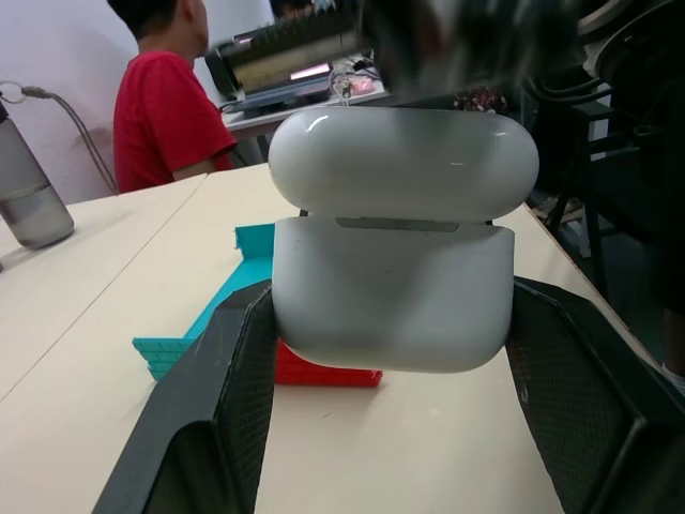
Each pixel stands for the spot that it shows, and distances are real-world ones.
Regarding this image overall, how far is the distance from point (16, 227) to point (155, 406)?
69.8cm

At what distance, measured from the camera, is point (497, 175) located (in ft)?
0.26

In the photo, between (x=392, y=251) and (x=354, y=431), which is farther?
(x=354, y=431)

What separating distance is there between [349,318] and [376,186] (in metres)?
0.03

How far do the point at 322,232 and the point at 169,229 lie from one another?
57.0cm

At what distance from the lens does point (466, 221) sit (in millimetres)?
86

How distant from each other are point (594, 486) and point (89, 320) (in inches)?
17.64

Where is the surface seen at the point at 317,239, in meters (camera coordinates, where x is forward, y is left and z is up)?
(0.086, 0.005, 0.004)

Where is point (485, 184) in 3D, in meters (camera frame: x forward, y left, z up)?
(0.080, -0.027, 0.014)

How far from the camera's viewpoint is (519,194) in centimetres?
8.2

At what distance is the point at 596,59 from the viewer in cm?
22.0

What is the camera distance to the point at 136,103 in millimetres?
940

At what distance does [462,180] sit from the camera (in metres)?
0.08

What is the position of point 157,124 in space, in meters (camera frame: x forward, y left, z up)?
(0.932, 0.412, 0.302)

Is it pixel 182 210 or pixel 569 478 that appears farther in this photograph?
pixel 182 210

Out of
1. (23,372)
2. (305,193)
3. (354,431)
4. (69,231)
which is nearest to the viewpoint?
(305,193)

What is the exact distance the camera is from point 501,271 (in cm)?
8.5

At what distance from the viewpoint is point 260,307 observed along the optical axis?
0.278ft

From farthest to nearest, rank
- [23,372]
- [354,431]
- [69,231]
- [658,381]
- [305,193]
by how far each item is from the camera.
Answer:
[69,231] > [23,372] > [354,431] > [305,193] > [658,381]

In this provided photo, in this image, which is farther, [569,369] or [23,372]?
[23,372]

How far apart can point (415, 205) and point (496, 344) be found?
0.03m

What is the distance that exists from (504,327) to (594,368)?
0.02 meters

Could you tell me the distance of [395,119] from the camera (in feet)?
0.27
